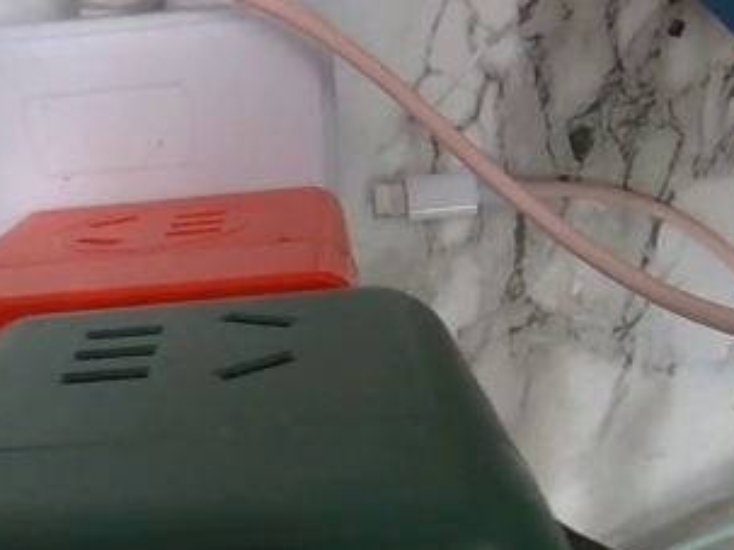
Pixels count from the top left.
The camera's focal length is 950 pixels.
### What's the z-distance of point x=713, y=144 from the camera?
About 8.1 in.

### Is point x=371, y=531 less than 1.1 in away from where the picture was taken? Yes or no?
No.

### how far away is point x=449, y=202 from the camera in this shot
About 8.0 in.

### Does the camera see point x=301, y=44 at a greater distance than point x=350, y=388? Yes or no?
Yes.

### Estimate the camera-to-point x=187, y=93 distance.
About 6.8 in.

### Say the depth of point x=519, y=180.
About 7.9 in.

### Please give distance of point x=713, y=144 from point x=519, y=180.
About 1.5 in.

